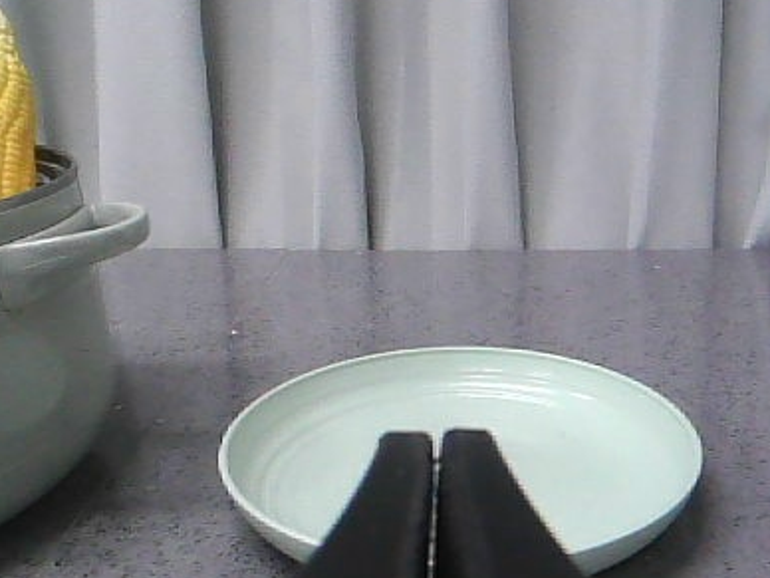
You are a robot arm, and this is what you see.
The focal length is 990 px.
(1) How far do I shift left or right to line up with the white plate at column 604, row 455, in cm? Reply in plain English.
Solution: The left/right displacement of the white plate at column 604, row 455 relative to the tool tip is 7.5 cm to the right.
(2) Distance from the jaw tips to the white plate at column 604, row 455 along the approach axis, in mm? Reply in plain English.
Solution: Counting only the direction the gripper points, the white plate at column 604, row 455 is ahead of the jaw tips by 264 mm.
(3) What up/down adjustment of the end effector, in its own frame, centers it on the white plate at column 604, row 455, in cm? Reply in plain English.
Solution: For the arm to point straight at the white plate at column 604, row 455, its up/down shift in the gripper frame is 16.2 cm down.
